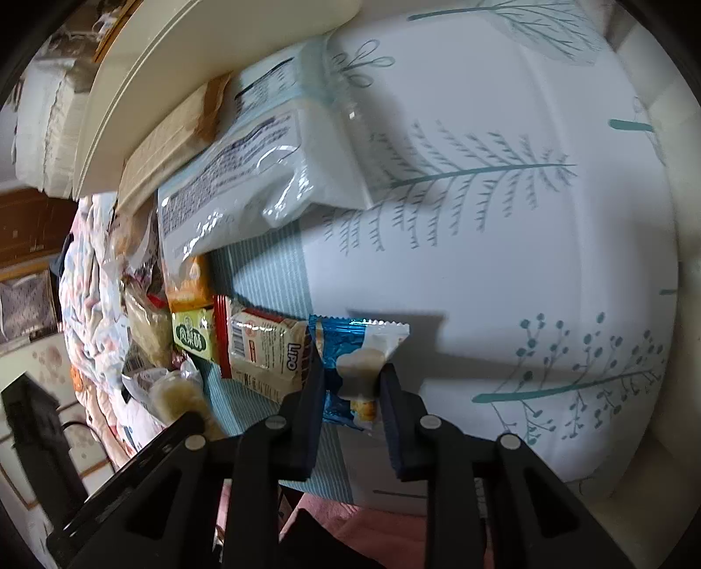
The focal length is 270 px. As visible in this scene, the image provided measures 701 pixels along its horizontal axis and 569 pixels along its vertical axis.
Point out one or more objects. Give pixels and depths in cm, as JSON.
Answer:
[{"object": "large white bag", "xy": [263, 175], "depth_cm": 9.8}, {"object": "leaf-patterned tablecloth", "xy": [504, 219], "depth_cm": 10.0}, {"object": "blue-and-white snack packet", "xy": [355, 364], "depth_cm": 11.5}, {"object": "red-edged Lipo biscuit pack", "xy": [263, 350], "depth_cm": 15.4}]

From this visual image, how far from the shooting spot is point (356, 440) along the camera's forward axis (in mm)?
161

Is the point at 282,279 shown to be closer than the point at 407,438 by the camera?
No

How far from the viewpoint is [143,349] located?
0.707ft

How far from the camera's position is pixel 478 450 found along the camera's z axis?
0.065 m

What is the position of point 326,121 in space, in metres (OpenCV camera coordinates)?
(-0.011, -0.075, 0.093)

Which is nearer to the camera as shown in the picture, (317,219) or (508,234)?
(508,234)

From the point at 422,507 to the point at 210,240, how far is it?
0.226 meters

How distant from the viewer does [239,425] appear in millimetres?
213

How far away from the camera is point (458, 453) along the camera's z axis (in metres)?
0.061

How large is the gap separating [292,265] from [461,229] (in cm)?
9.1

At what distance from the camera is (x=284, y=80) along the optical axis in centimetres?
9.3

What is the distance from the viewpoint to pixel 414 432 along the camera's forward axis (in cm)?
7.4

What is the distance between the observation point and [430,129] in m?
0.102

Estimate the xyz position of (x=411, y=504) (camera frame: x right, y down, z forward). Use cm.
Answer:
(4.6, 15.5, 15.9)

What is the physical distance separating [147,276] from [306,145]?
200 millimetres

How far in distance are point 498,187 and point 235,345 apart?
0.571 feet
